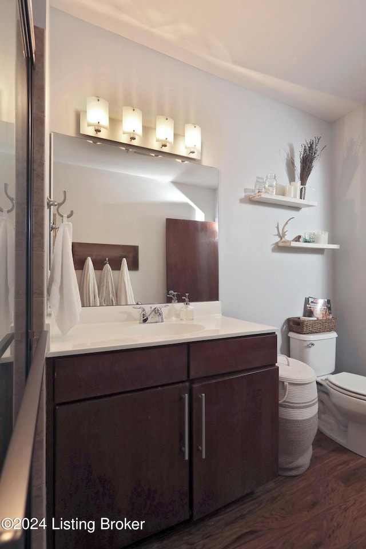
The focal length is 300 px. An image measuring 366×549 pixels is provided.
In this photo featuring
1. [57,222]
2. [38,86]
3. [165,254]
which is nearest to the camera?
[38,86]

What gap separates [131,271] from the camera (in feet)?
6.00

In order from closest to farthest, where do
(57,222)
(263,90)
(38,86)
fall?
(38,86) → (57,222) → (263,90)

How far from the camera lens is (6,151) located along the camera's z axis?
562mm

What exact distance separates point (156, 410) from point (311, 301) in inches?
72.9

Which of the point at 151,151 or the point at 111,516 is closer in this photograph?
the point at 111,516

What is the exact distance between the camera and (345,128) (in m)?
2.70

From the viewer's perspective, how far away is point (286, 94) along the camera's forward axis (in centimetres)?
238

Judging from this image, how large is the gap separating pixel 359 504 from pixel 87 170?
2278 millimetres

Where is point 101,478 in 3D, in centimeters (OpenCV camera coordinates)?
(-31, 77, 112)

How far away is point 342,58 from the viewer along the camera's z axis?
1.99m

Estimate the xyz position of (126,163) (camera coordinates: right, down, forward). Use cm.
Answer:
(-35, -68, 183)

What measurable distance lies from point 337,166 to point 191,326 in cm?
218

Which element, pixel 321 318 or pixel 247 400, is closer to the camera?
pixel 247 400

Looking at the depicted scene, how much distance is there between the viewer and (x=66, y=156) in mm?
1651

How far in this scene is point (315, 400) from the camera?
179 cm

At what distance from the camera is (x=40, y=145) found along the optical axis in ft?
3.49

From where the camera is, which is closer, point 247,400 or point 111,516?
point 111,516

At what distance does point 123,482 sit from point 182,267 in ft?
3.97

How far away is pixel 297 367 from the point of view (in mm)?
1909

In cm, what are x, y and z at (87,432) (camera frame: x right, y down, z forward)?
(-36, 59, 111)

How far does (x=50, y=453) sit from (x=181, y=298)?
1.13 metres

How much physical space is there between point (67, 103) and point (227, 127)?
112 centimetres
